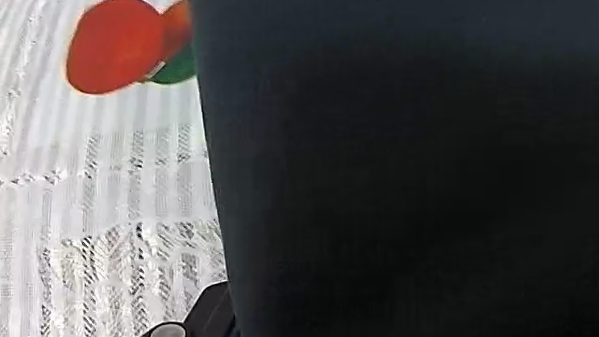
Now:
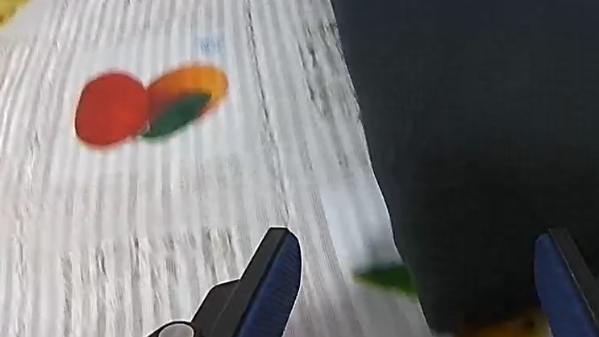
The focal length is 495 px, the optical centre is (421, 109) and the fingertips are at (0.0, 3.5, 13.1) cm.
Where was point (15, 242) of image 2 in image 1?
out of view
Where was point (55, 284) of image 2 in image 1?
[29, 284]
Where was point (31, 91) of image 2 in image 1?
[16, 27]
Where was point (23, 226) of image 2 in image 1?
out of view
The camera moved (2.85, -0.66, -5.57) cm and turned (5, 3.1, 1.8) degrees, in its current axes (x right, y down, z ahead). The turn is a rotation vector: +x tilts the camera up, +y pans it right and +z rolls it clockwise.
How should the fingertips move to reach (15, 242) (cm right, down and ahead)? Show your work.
Match in image 1: out of view, so can't triangulate
Depth by eye ≈ 15.0 cm
Right of the camera ≈ -17.1 cm
Down from the camera ≈ 5.6 cm
Offset = (right, down, depth) - fingertips = (-17.1, 5.6, 15.0) - (0.0, 3.5, 13.1) = (-17.1, 2.1, 1.9) cm
Would the fingertips close on that exact spot? no
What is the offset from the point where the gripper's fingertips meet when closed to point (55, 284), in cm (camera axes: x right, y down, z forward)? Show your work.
Match in image 1: (29, 284)
Lens distortion: too large to triangulate
Depth by eye ≈ 14.5 cm
Right of the camera ≈ -14.3 cm
Down from the camera ≈ 6.9 cm
Offset = (right, down, depth) - fingertips = (-14.3, 6.9, 14.5) - (0.0, 3.5, 13.1) = (-14.3, 3.4, 1.4) cm
Would the fingertips close on that exact spot? no
